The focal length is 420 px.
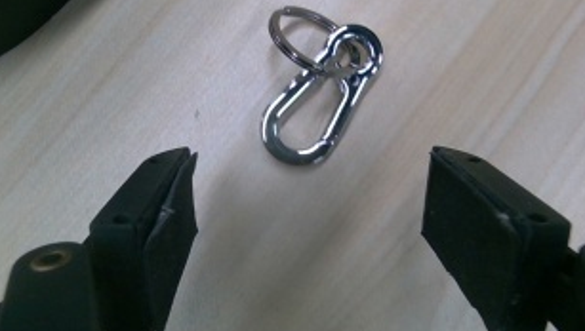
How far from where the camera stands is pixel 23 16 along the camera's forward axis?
0.120 metres

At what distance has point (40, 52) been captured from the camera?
0.421 feet

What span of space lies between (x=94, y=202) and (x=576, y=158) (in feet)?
0.509

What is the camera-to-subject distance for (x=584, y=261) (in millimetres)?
68

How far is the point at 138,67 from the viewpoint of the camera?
130mm

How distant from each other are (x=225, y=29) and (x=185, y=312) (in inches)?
3.57

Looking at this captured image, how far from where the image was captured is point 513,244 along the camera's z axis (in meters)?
0.071

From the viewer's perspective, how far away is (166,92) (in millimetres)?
130

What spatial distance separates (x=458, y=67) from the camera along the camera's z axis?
13.8cm

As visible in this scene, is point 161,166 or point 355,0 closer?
point 161,166

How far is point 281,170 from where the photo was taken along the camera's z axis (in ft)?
0.430

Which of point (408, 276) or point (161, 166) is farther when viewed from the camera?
point (408, 276)

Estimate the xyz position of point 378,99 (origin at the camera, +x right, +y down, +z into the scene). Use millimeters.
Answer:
(28, -21, 135)

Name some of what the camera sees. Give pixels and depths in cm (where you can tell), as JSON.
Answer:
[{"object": "silver carabiner", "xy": [315, 109], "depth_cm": 13.4}, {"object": "key ring", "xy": [298, 29]}]

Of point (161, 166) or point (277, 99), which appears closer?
point (161, 166)

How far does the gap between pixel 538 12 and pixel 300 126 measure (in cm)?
9.1

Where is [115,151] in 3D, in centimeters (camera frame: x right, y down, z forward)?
(-5.6, -0.5, 12.8)

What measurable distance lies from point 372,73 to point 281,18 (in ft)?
0.115
